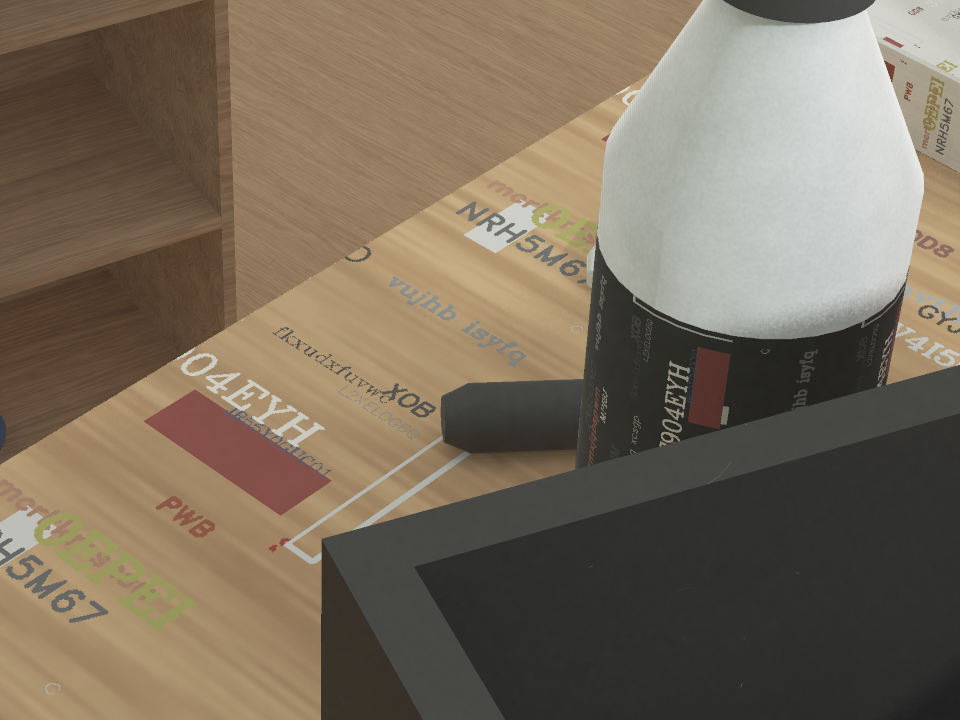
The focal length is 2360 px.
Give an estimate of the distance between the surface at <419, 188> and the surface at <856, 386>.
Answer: 177.3 cm
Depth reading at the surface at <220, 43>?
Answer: 168.4 cm
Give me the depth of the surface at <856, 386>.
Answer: 42.4 cm
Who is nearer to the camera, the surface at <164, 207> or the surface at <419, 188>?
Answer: The surface at <164, 207>
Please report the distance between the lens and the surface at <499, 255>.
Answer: 59.2 cm
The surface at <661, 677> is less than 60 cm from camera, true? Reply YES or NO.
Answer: YES
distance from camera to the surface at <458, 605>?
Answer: 27.0 cm
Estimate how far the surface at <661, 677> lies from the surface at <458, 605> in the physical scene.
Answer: 3.7 cm
